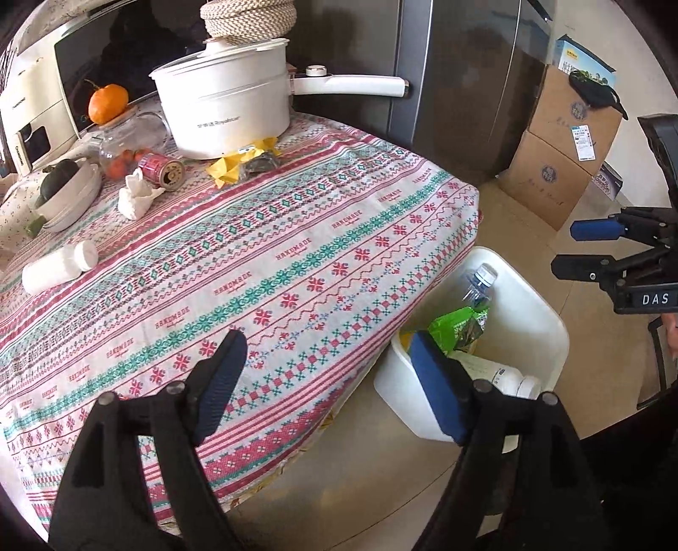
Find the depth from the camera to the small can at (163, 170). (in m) 0.299 meters
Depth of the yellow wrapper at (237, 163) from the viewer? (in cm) 30.8 centimeters
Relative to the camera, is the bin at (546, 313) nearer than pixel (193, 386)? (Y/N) N
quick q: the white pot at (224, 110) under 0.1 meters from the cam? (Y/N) N
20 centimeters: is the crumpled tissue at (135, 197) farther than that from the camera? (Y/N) Y
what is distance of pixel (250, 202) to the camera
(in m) 0.307 meters
